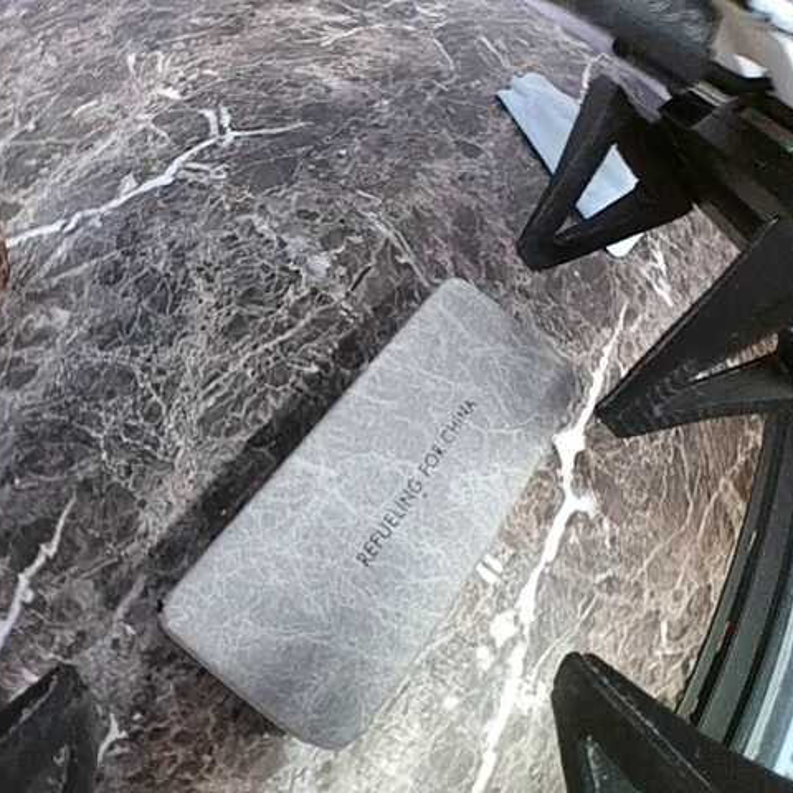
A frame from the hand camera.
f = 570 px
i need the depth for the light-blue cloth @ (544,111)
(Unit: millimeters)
326mm

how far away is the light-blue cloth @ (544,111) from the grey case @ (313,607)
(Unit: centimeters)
34.3cm

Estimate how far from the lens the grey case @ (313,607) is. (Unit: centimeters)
14.7cm

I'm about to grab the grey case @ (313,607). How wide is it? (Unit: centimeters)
6.3cm

